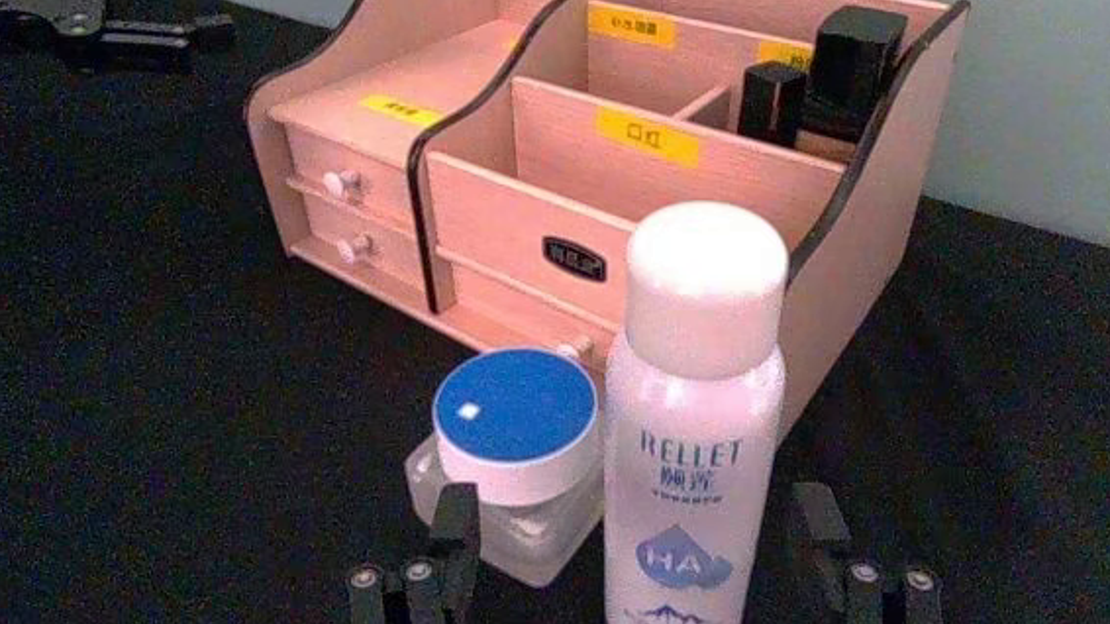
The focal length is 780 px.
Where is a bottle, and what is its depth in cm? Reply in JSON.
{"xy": [699, 440], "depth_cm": 17.4}
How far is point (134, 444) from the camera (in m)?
0.311
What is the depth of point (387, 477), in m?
0.296
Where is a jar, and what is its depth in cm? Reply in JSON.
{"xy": [512, 452], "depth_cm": 23.5}
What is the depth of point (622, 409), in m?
0.182
